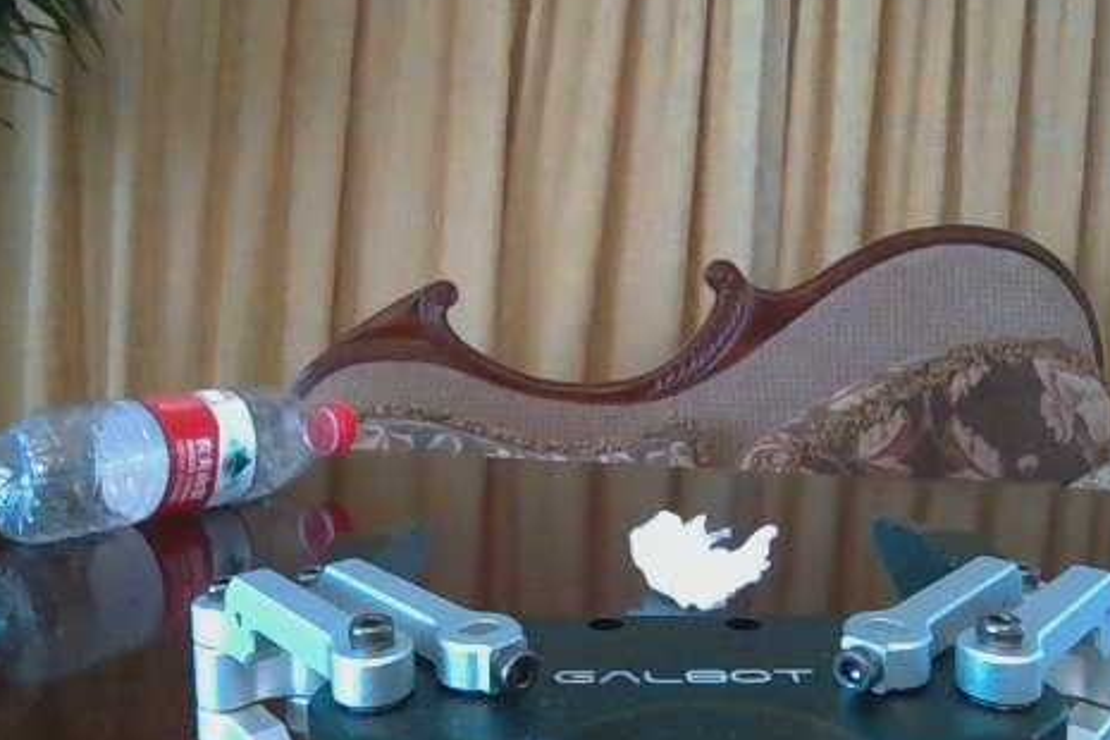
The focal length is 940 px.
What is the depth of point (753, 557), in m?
0.412
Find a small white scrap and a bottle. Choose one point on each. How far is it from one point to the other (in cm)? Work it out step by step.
Small white scrap: pixel (679, 557), depth ≈ 42.6 cm
Bottle: pixel (68, 473), depth ≈ 43.0 cm
Offset across the image ≈ 28.3 cm
Depth offset = 43.0 - 42.6 = 0.4 cm
Distance = sqrt(offset across the image^2 + depth offset^2) = sqrt(28.3^2 + 0.4^2) = 28.3 cm
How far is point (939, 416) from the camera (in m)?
1.637
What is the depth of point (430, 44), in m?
2.337
